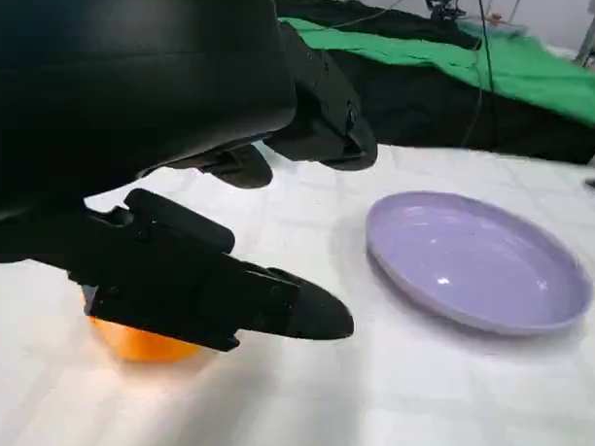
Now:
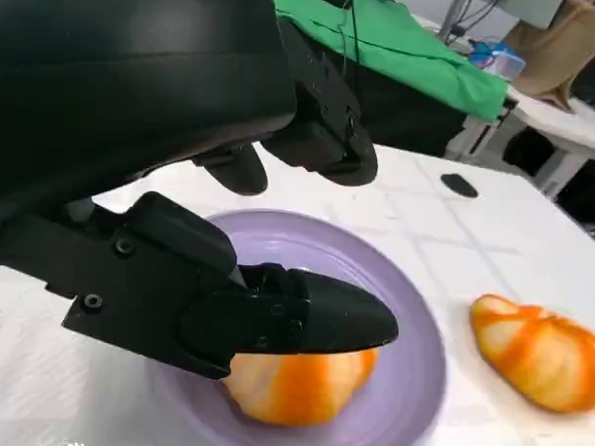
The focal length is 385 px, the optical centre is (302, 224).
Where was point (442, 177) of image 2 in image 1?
[585, 180]
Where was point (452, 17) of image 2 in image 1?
[591, 40]
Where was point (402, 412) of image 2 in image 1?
[554, 317]
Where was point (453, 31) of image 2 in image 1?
[593, 53]
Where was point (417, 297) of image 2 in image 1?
[562, 252]
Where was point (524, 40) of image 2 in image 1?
out of view
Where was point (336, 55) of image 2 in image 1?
[471, 88]
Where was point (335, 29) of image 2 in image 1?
[471, 67]
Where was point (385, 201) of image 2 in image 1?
[527, 198]
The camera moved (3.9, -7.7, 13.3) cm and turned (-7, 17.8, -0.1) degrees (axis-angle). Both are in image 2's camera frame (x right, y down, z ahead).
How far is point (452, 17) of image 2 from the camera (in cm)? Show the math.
Match in image 1: (591, 40)
Lens distortion: small
With the camera's turn undone = (591, 40) rotated by (7, -17.8, 0.1) degrees = (447, 15)
Disparity in x = 447 − 452 = -5 px, too small to triangulate
Depth by eye ≈ 119.0 cm
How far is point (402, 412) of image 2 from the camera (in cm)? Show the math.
Match in image 1: (554, 317)
Lens distortion: small
With the camera's turn undone = (554, 317) rotated by (7, -17.8, 0.1) degrees = (405, 260)
Disparity in y = 260 − 412 = -152 px
Pixels from centre = 260 − 224 = 36 px
Depth = (focal length × move down − pixels from centre × move ahead) ÷ disparity = (385 × (-7.7) − 36 × 13.3) ÷ (-152) = (-2964.5 − 478.8) ÷ (-152) = -3443.3 ÷ (-152) = 22.7 cm
